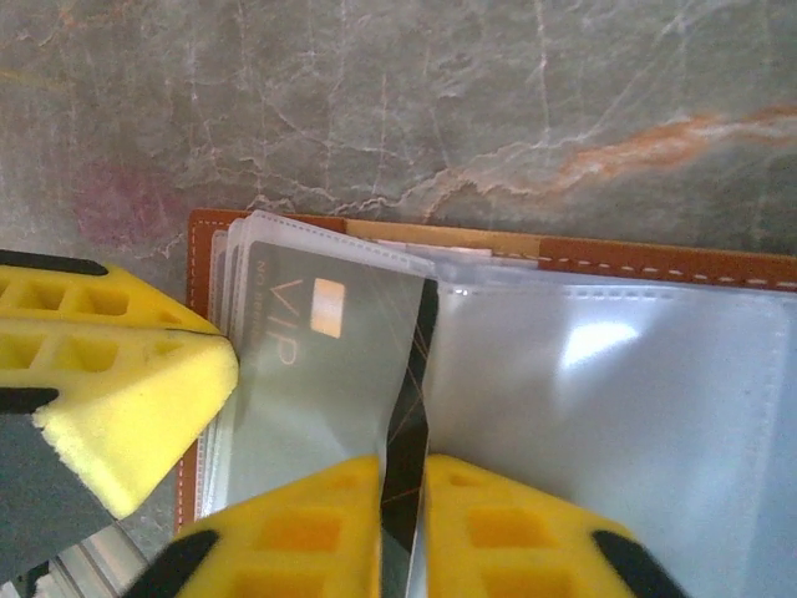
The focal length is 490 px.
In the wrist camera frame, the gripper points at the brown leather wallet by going up.
